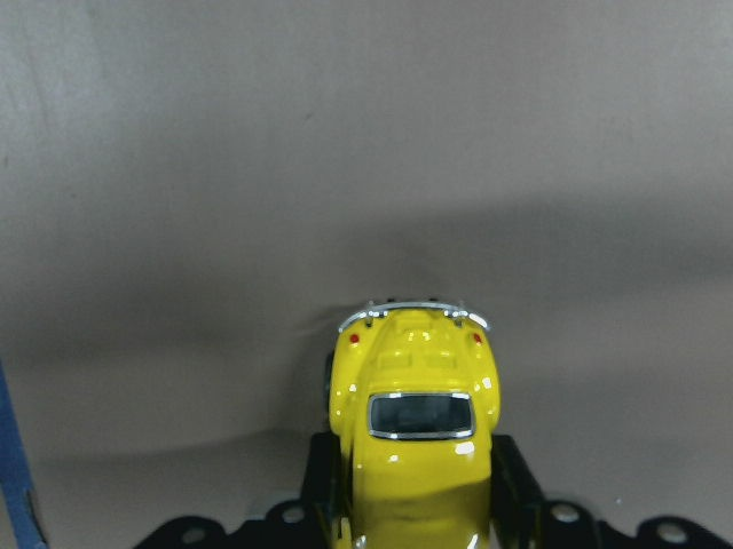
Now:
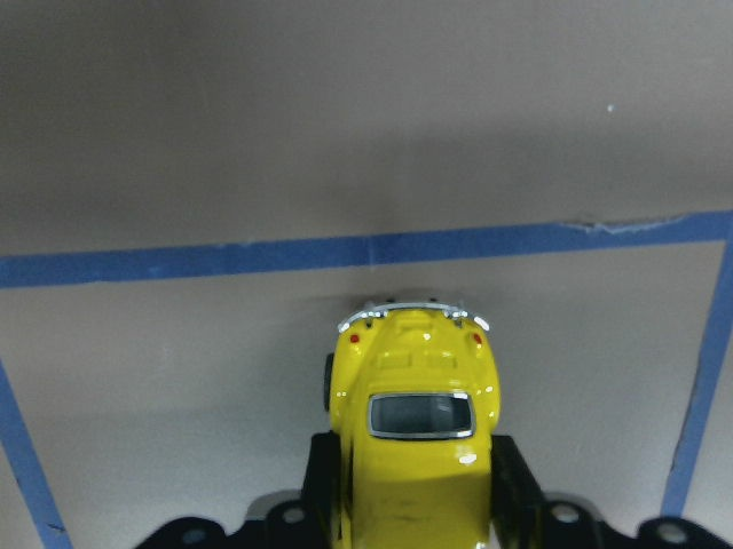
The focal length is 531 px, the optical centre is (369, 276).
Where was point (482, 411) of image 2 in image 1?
moved
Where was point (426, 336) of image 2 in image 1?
moved
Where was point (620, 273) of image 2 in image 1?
out of view
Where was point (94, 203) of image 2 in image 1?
out of view
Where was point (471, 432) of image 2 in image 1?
moved
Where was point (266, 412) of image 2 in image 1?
out of view
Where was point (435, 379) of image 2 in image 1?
moved
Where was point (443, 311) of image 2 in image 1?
moved
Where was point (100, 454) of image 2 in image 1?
out of view
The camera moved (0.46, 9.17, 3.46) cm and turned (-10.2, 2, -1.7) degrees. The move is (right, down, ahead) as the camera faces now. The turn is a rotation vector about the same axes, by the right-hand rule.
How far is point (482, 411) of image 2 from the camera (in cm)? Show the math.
Match in image 1: it moved, so can't triangulate
Depth ≈ 13.1 cm
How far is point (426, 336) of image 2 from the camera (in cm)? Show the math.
Match in image 1: it moved, so can't triangulate
Depth ≈ 13.7 cm
